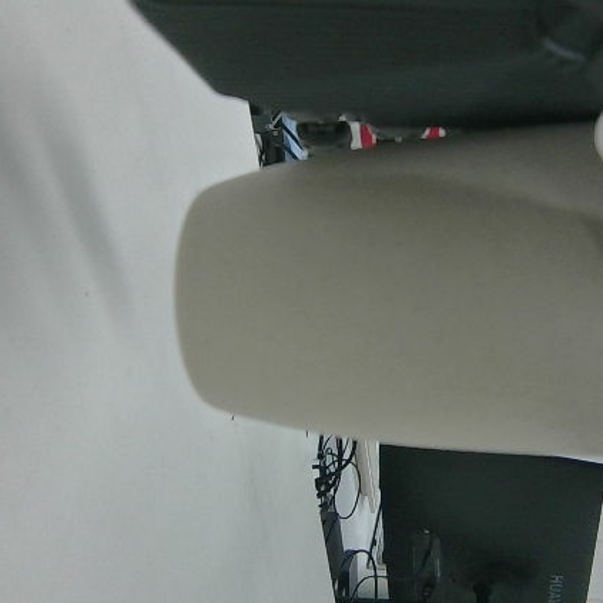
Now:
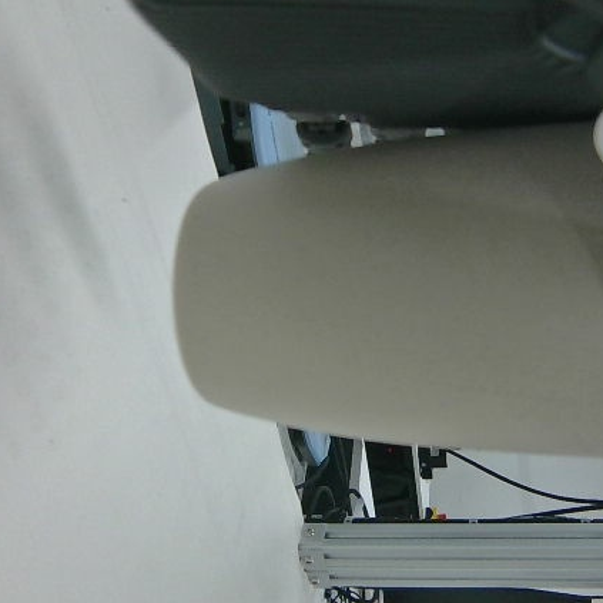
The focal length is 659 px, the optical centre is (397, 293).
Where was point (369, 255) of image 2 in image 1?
moved
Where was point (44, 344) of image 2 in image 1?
out of view
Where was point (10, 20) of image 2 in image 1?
out of view
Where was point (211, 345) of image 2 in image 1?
moved
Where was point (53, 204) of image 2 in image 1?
out of view
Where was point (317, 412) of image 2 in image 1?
moved
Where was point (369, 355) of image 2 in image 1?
moved
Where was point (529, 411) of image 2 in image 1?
moved
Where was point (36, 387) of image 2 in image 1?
out of view
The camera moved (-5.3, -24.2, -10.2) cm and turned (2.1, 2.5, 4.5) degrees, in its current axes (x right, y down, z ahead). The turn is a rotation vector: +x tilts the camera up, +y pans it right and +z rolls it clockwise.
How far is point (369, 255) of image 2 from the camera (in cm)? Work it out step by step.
In image 1: it moved, so can't triangulate
Depth by eye ≈ 11.2 cm
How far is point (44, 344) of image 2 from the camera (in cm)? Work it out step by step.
In image 1: out of view, so can't triangulate
Depth by eye ≈ 27.0 cm
